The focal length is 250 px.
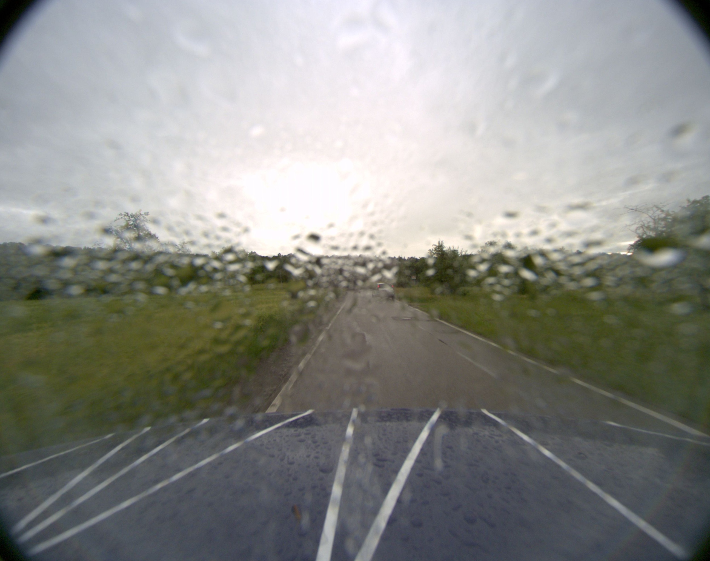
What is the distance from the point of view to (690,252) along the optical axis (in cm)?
1142

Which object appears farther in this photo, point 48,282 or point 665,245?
point 48,282

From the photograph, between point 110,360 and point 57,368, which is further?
point 110,360

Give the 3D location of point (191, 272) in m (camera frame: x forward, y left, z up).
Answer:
(64.15, 42.30, 2.87)

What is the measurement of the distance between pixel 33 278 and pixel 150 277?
13.3 meters

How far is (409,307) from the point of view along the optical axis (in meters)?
17.3

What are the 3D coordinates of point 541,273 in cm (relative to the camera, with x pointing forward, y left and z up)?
(2419, -1797, 94)

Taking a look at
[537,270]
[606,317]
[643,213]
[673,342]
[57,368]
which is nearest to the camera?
[57,368]

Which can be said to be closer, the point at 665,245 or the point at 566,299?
the point at 665,245

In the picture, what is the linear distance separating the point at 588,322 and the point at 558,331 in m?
2.11

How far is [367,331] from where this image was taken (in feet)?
29.0

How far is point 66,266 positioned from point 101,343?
3795 cm

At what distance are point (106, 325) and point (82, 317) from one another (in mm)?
3715

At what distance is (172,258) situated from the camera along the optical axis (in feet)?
106

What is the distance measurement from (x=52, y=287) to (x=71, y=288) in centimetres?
150

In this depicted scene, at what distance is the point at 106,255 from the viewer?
2660cm

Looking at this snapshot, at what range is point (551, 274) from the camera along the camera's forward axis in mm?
24531

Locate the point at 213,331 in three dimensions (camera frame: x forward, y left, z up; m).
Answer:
(5.96, 3.42, -1.15)

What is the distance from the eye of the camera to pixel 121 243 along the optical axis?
2819 cm

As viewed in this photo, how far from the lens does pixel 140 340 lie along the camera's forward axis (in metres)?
5.57

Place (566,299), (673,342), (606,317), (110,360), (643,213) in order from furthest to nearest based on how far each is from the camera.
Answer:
(643,213) > (566,299) > (606,317) > (673,342) > (110,360)

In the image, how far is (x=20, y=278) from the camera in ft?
96.1

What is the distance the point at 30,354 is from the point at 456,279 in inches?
1061
